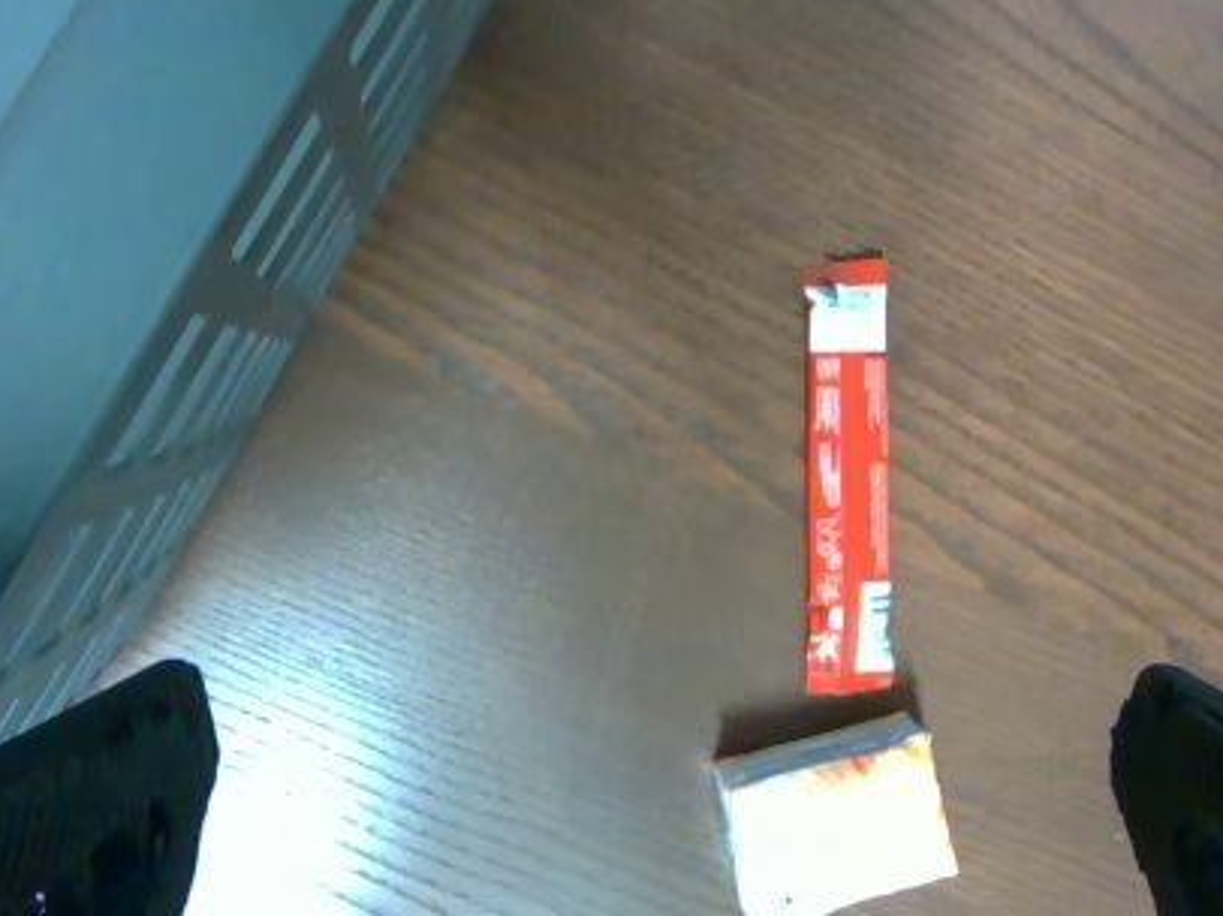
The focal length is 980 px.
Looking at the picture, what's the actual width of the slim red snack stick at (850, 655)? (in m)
approximately 0.028 meters
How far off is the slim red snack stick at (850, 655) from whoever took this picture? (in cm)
approximately 35.1 centimeters
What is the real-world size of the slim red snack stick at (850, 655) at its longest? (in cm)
approximately 15.7 centimeters
